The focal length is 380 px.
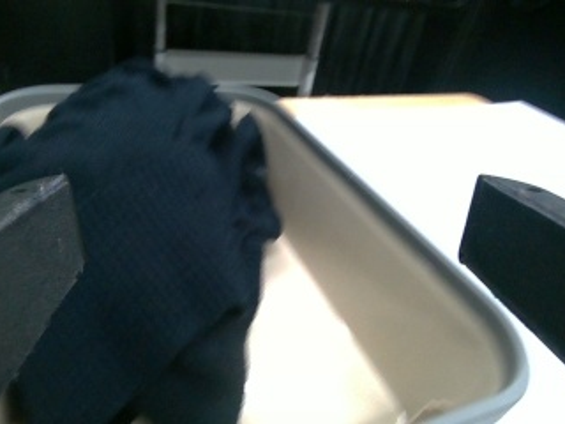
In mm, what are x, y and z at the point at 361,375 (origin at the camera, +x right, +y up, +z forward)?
(44, -92, 219)

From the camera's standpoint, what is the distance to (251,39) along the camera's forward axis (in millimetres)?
1809

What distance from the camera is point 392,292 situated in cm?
20.7

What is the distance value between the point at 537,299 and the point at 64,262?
0.302ft

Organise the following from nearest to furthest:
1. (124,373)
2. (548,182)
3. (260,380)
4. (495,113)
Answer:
(124,373) → (260,380) → (548,182) → (495,113)

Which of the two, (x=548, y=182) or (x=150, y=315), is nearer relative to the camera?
(x=150, y=315)

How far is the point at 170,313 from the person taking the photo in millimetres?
141

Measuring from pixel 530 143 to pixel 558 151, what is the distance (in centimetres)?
4.1

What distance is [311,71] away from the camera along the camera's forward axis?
6.235 ft

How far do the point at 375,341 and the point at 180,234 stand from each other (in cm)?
13.0

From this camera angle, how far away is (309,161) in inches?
10.32

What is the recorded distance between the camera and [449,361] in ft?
0.583

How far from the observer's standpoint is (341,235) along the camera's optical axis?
0.240 metres

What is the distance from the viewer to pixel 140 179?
0.528 ft

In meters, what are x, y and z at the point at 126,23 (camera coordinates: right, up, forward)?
(-0.604, 0.727, 1.422)

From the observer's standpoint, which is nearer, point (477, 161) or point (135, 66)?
point (135, 66)

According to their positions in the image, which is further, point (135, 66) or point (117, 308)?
point (135, 66)

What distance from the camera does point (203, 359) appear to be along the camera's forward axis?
149 millimetres

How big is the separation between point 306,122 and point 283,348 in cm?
34.0

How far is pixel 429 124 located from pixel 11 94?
0.532m

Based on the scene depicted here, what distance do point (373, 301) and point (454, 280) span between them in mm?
53

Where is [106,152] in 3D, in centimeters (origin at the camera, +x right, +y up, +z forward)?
(-7.8, 2.6, 16.3)

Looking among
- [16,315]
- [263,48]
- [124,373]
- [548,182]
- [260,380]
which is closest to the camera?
[16,315]
